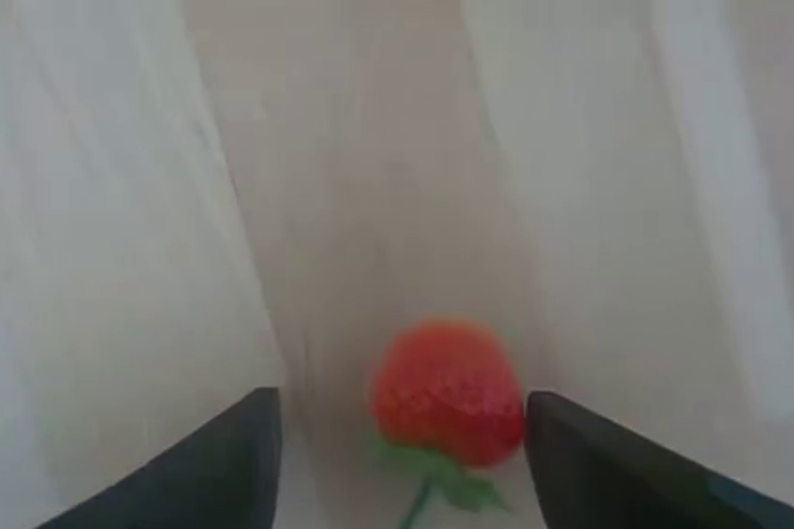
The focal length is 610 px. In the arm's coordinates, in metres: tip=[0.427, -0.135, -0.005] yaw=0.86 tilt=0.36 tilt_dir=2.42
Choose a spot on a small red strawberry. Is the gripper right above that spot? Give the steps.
Small red strawberry: pixel (448, 393)
Spot straight below the gripper: (401, 438)
Error right in the image: about 0.007 m
Error up in the image: about 0.009 m
Image right, in the arm's axes = (cos(yaw), sin(yaw)) = (cos(0.86), sin(0.86)) = (0.652, 0.758)
Image up, in the arm's axes = (-sin(yaw), cos(yaw)) = (-0.758, 0.652)
Move = error right * image right + error up * image up = 0.007 * (0.652, 0.758) + 0.009 * (-0.758, 0.652) = (-0.002, 0.011) m
New position = tip + move = (0.427, -0.135) + (-0.002, 0.011) = (0.425, -0.124) m
Length of the move = sqrt((-0.002)^2 + 0.011^2) = 0.011 m
Lined up (within 0.02 m)? 0.011 < 0.02, so yes
